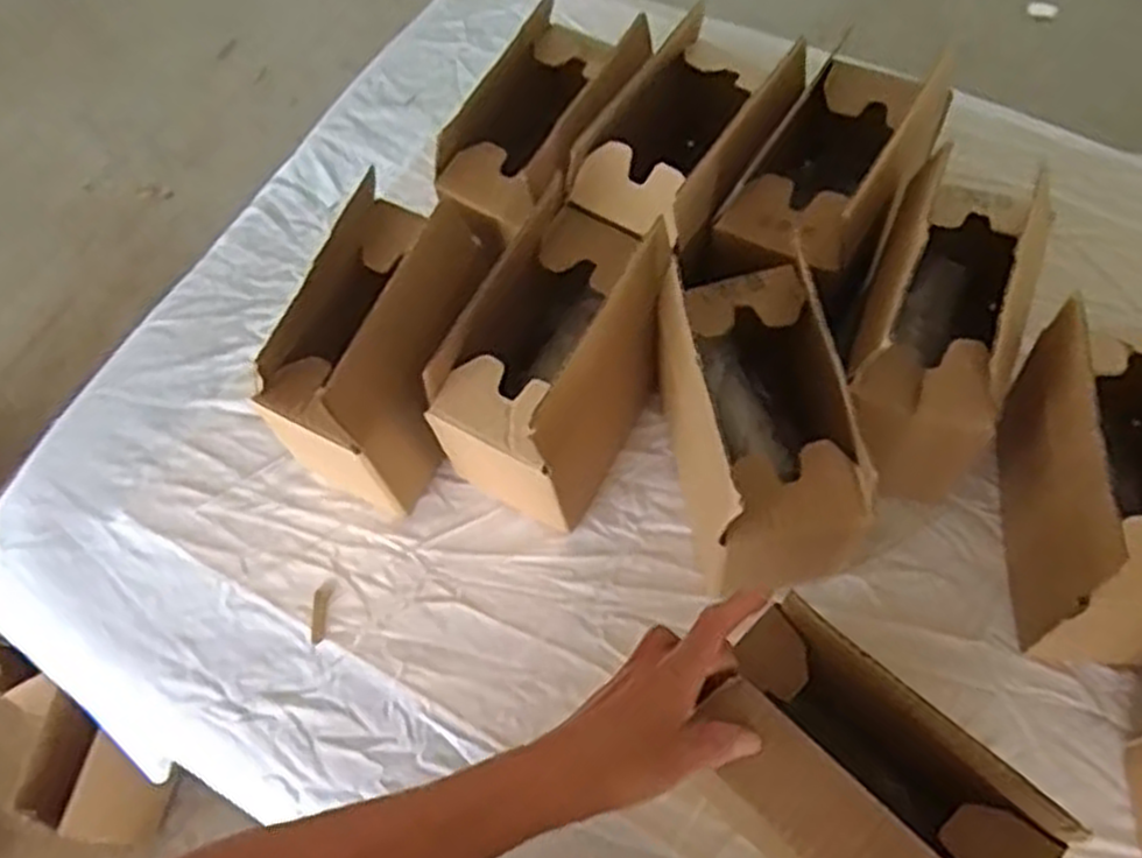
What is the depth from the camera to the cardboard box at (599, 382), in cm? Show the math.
Edges: (654, 215), (500, 502)
Physical size parallel to the image plane ≈ 22.4 cm
Size in the image = sqrt((654 - 500)^2 + (502 - 215)^2) = 326 px
Focal length ≈ 910 px
Distance from the camera = focal length * physical size / size in the image = 910 * 22.4 / 326 = 62.5 cm
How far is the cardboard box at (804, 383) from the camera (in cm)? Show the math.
Edges: (675, 257), (752, 589)
Physical size parallel to the image plane ≈ 22.2 cm
Size in the image = sqrt((752 - 675)^2 + (589 - 257)^2) = 341 px
Distance from the camera = focal length * physical size / size in the image = 910 * 22.2 / 341 = 59.2 cm
